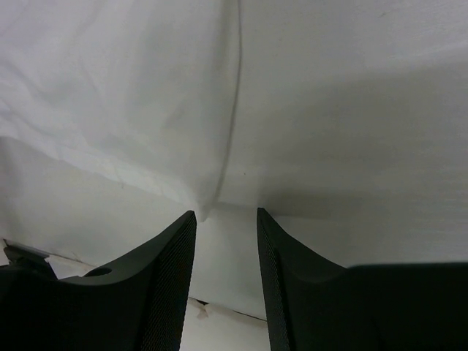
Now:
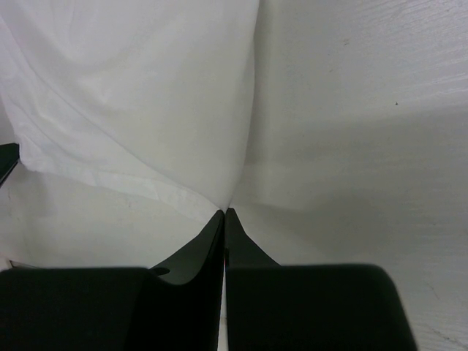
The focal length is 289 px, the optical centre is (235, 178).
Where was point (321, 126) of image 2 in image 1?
[361, 91]
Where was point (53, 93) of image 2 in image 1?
[27, 53]
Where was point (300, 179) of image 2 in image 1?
[328, 159]
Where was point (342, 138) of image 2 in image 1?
[389, 107]
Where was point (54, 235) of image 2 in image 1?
[44, 214]
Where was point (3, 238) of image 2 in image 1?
out of view
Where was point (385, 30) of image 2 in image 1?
out of view
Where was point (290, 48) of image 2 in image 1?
out of view
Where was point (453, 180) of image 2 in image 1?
out of view
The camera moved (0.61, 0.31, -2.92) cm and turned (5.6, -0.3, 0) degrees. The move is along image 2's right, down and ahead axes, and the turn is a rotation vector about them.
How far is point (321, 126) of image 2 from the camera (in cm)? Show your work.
Same point in image 1: (361, 91)
Lens distortion: small
With the camera's turn undone = (361, 91) rotated by (-5.6, 0.3, 0) degrees = (360, 121)
Parallax in x = 360 − 321 = 39 px
Pixels from centre = 360 − 235 = 125 px
Depth = (focal length × move right − pixels from centre × move ahead) / parallax = (289 × 0.61 − 125 × (-2.92)) / 39 = (176.29 − (-365)) / 39 = 541.29 / 39 = 13.9 cm
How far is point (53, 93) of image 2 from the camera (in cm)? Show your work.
Same point in image 1: (27, 53)
Lens distortion: small
With the camera's turn undone = (27, 53) rotated by (-5.6, 0.3, 0) degrees = (37, 86)
Parallax in x = 37 − 53 = -16 px
Pixels from centre = 37 − 235 = -198 px
Depth = (focal length × move right − pixels from centre × move ahead) / parallax = (289 × 0.61 − (-198) × (-2.92)) / (-16) = (176.29 − 578.16) / (-16) = -401.87 / (-16) = 25.1 cm
